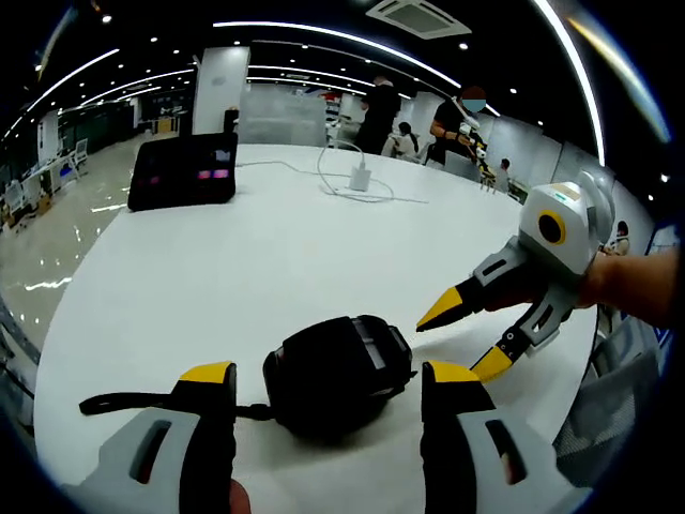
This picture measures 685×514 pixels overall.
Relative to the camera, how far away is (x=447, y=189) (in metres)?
0.827

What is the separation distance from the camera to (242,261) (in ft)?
0.867

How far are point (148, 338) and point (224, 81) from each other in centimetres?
511.3

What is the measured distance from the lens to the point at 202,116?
10.875ft

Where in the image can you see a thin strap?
[118,405]

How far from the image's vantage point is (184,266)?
9.33 inches

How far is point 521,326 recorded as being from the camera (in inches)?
4.98

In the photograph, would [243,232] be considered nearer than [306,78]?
Yes

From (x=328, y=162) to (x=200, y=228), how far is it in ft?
1.855

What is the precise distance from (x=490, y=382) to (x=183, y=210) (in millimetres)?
521

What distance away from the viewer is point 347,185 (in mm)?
557

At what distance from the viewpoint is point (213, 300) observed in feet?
0.684

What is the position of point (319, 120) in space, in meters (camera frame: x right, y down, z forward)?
(-0.086, -0.728, 1.021)

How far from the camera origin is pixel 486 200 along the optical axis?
2.951 ft

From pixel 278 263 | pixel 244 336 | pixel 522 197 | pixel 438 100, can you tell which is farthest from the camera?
pixel 438 100

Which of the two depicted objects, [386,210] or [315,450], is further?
[386,210]

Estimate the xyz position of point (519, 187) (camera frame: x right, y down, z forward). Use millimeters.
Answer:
(4648, -1826, 4118)

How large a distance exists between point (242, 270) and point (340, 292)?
0.118m
